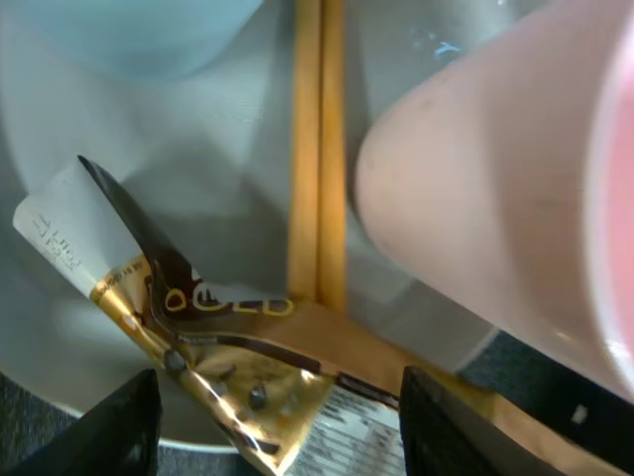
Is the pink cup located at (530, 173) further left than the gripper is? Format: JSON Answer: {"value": false}
